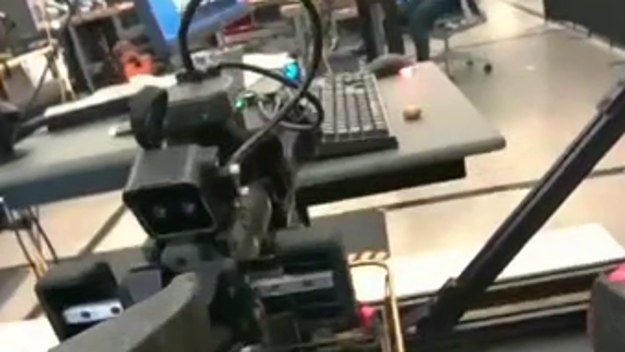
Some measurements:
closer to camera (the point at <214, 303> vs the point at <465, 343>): The point at <214, 303>
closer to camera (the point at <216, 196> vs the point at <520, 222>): The point at <216, 196>
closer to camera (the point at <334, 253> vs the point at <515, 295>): The point at <334, 253>
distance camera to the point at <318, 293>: 0.350 metres
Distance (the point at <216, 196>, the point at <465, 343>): 0.304 metres
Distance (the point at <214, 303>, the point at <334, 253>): 0.072 metres
